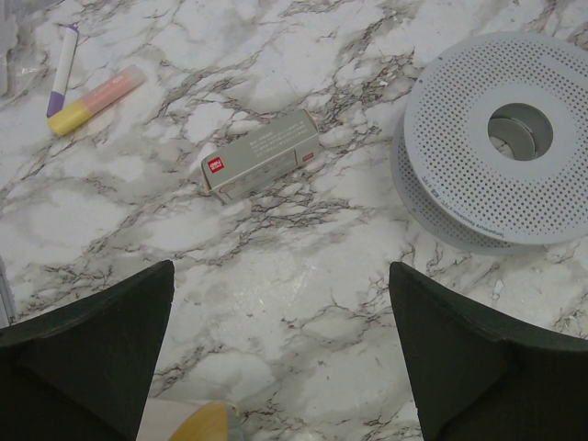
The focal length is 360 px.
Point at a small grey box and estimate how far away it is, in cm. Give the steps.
Position in the image: (285, 144)
Edge pixels: (207, 186), (316, 127)
Size in the image = sqrt((316 - 207)^2 + (186 - 127)^2) = 124 px
Physical size ≈ 11.5 cm
Distance = focal length * physical size / size in the image = 360 * 11.5 / 124 = 33.4 cm
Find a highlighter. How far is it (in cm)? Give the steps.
Position in the image: (111, 91)
Edge pixels: (53, 130), (140, 70)
Size in the image = sqrt((140 - 53)^2 + (130 - 70)^2) = 106 px
Physical size ≈ 11.8 cm
Distance = focal length * physical size / size in the image = 360 * 11.8 / 106 = 40.1 cm
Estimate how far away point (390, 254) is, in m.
0.359
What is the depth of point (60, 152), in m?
0.409
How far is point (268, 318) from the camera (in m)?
0.354
